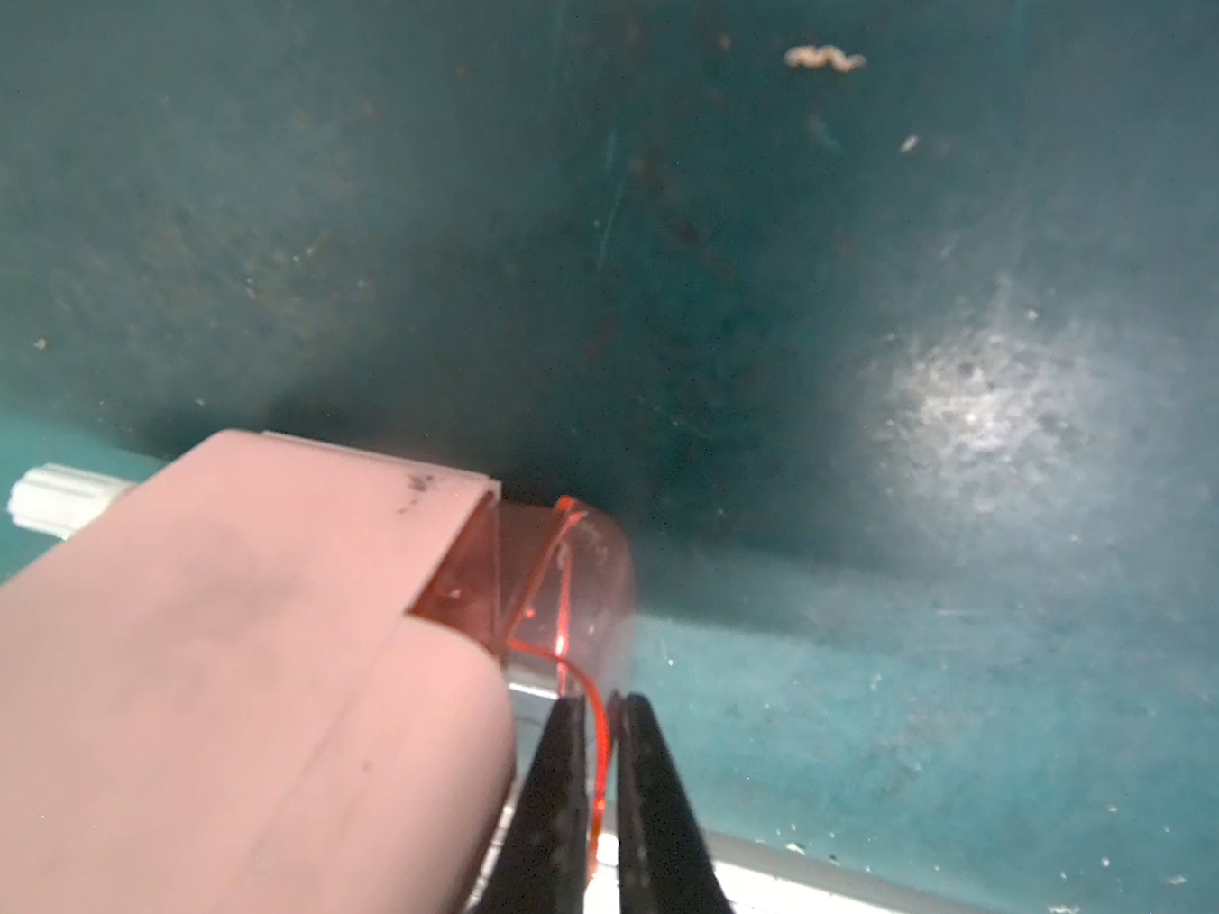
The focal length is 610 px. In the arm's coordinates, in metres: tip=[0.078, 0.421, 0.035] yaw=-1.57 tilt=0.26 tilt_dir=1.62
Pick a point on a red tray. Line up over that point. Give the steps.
Red tray: at (546, 572)
Going straight down, the gripper lands at: (596, 673)
Error right in the picture: about -0.008 m
Error up in the picture: about 0.019 m
Picture right, in the arm's axes = (cos(yaw), sin(yaw)) = (cos(-1.57), sin(-1.57)) = (0.001, -1.000)
Picture up, in the arm's axes = (-sin(yaw), cos(yaw)) = (1.000, 0.001)
Move = error right * picture right + error up * picture up = -0.008 * (0.001, -1.000) + 0.019 * (1.000, 0.001) = (0.019, 0.008) m
Target = tip + move = (0.078, 0.421) + (0.019, 0.008) = (0.097, 0.429) m
Distance to move = sqrt(0.019^2 + 0.008^2) = 0.021 m
Lined up before the move (within 0.02 m)? 0.021 >= 0.02, so no
